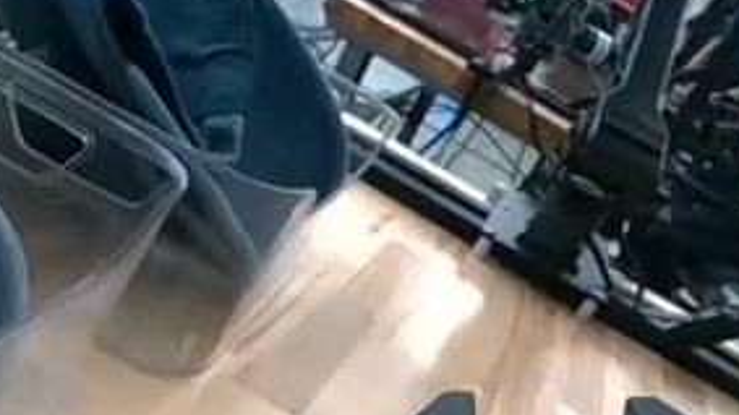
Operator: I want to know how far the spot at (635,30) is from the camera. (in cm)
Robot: 73 cm.
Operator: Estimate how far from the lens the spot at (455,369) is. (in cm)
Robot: 52 cm.
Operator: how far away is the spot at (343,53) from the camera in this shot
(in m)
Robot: 1.71 m.
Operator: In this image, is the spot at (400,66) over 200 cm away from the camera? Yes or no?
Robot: No.
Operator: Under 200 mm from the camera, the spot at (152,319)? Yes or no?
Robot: No.
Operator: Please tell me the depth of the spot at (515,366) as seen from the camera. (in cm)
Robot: 56 cm.
